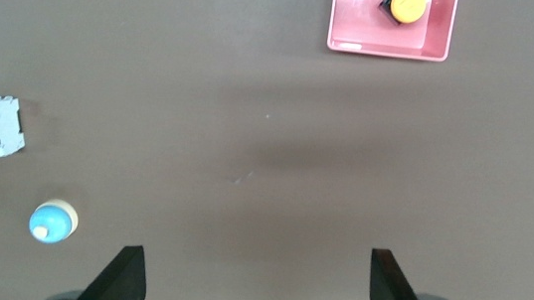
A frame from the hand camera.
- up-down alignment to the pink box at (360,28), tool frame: Up 5 inches
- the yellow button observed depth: 17 inches
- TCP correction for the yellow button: Right 6 inches, up 6 inches
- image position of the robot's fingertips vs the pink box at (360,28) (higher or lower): Lower
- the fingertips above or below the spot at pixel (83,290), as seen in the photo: Above
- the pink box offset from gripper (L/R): Right 4 inches
